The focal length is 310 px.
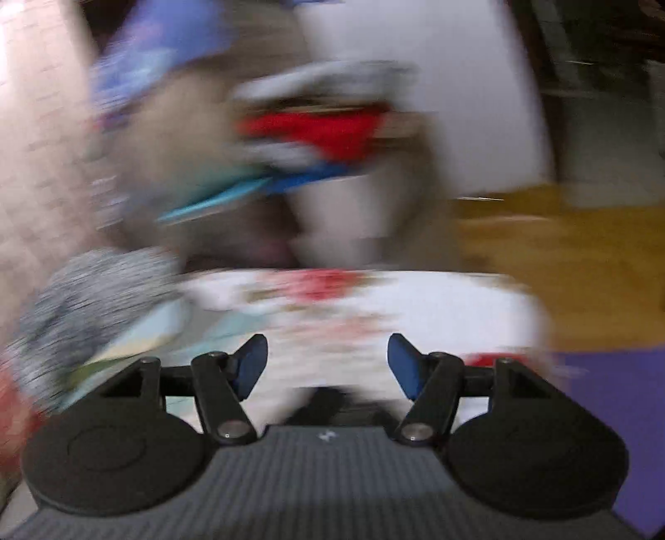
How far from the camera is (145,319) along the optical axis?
55.5cm

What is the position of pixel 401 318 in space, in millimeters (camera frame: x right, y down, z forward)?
(78, 52, 310)

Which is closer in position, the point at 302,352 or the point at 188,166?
the point at 302,352

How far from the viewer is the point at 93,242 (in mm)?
1061

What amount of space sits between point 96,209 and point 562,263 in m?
1.845

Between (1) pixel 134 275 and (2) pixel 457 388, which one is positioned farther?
(1) pixel 134 275

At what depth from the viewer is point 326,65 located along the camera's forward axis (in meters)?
0.339

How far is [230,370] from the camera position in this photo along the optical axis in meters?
0.086

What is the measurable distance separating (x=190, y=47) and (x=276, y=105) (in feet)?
0.697

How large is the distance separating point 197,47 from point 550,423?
0.589 metres

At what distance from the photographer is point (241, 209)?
53.5cm

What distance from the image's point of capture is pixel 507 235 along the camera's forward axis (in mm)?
1144

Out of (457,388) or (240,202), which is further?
(240,202)

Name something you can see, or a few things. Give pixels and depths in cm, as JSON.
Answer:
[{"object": "bed", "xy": [375, 303], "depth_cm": 35.1}, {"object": "yellow floor", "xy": [562, 266], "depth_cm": 85.7}]

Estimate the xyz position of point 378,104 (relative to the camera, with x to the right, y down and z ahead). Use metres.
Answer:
(0.071, -0.217, 0.368)

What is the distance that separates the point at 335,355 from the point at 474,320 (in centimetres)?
14.1

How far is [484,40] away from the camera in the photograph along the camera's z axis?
30.69 inches

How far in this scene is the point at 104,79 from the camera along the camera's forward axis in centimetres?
45.9
